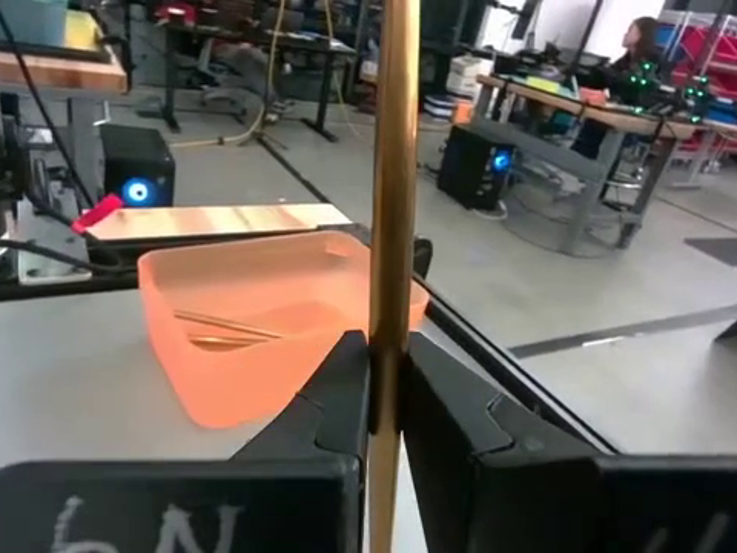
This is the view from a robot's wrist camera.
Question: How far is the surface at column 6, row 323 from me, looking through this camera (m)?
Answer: About 0.34 metres

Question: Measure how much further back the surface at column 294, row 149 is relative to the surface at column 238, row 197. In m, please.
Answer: About 1.03 metres

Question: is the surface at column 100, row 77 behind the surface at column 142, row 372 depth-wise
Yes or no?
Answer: Yes

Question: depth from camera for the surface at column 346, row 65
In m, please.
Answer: About 4.90 metres

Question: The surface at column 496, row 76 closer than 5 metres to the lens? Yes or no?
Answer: Yes

